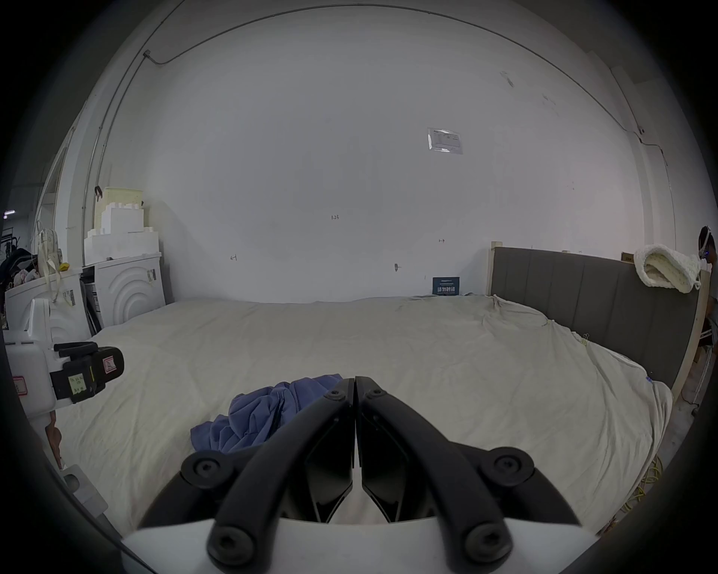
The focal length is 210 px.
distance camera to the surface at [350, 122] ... 100.7 centimetres.
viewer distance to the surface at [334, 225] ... 113.4 centimetres.
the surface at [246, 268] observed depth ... 117.1 centimetres.
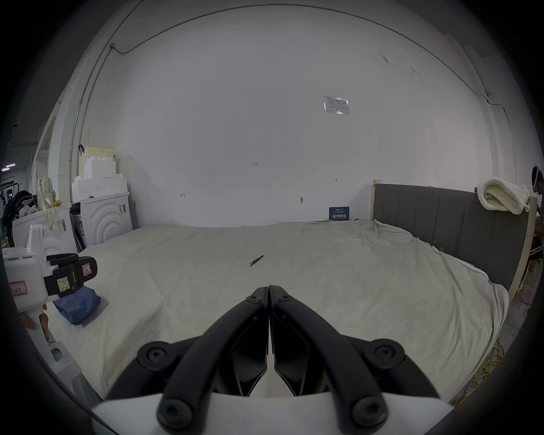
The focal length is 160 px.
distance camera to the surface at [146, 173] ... 118.6 centimetres.
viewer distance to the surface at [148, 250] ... 67.7 centimetres.
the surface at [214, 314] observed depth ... 33.8 centimetres.
